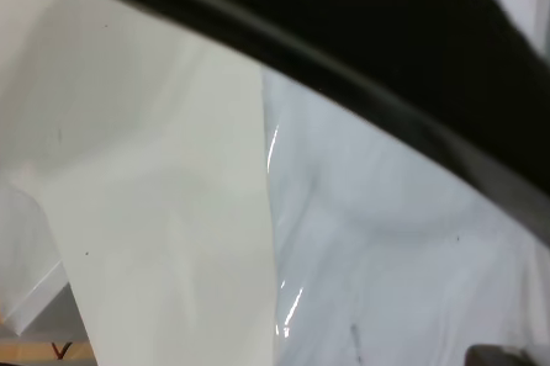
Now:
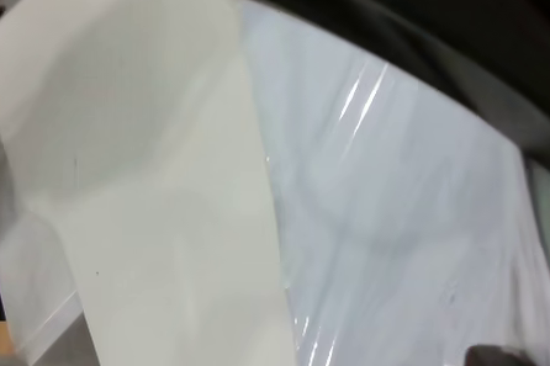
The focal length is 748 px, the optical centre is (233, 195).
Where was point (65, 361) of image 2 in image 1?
[54, 329]
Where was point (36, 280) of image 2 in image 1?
[21, 247]
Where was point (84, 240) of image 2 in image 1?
[69, 215]
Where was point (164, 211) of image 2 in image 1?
[153, 185]
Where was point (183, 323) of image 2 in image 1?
[175, 303]
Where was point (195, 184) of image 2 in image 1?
[186, 156]
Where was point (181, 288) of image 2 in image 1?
[173, 267]
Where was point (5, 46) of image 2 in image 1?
out of view
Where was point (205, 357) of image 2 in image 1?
[199, 340]
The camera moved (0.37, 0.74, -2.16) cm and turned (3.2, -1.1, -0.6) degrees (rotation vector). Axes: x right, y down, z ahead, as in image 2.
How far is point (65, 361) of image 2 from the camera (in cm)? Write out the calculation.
Match in image 1: (54, 329)
Lens distortion: small
Corrected for the turn = (54, 329) rotated by (-3.2, 1.1, 0.6) degrees = (66, 370)
Disparity in y = 370 − 361 = 9 px, too small to triangulate
Depth by eye ≈ 106.9 cm
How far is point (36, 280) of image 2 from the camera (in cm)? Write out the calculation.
Match in image 1: (21, 247)
Lens distortion: small
Corrected for the turn = (21, 247) rotated by (-3.2, 1.1, 0.6) degrees = (35, 287)
Disparity in y = 287 − 280 = 7 px, too small to triangulate
Depth by eye ≈ 106.2 cm
